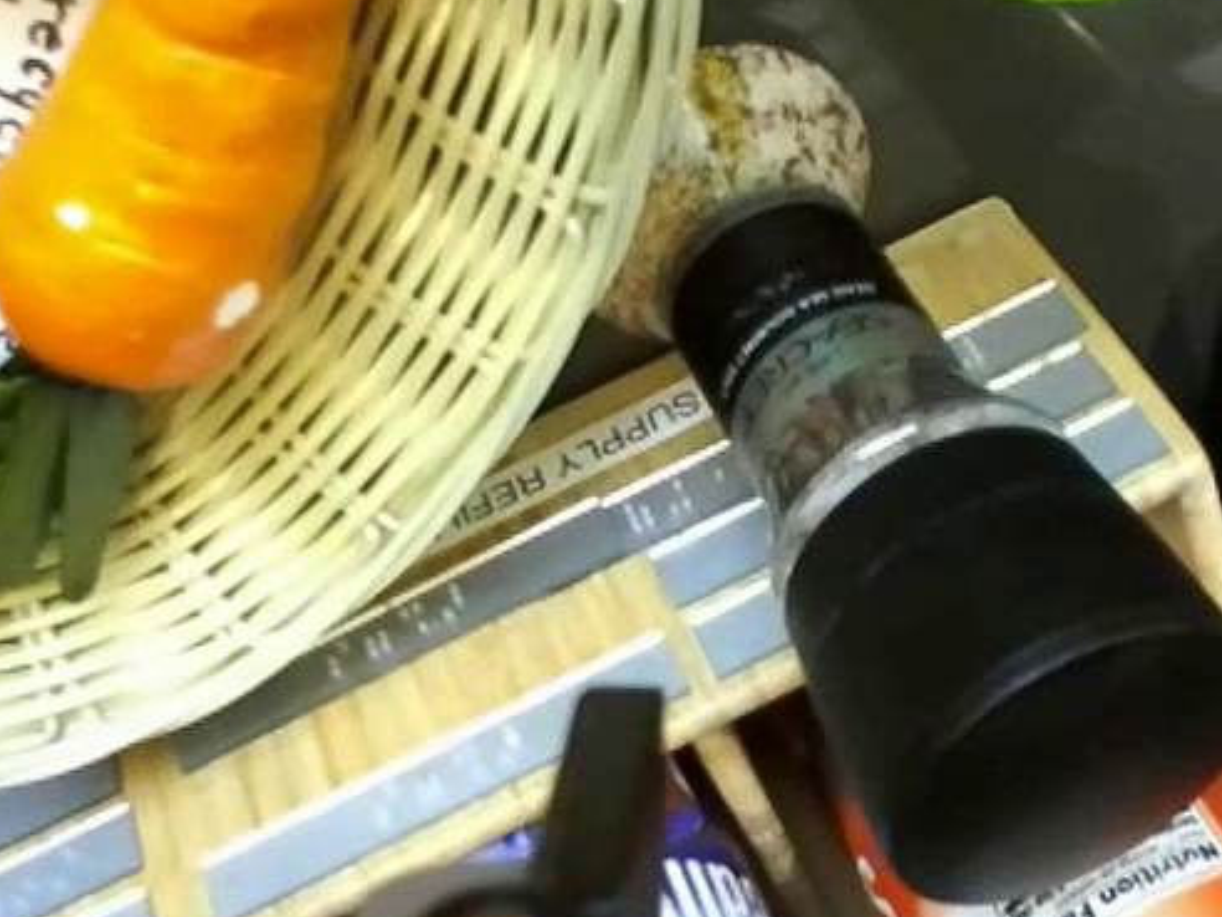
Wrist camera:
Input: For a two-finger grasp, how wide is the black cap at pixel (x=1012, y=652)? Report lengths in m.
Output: Approximately 0.055 m.
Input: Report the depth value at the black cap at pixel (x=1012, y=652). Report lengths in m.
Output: Its depth is about 0.237 m.
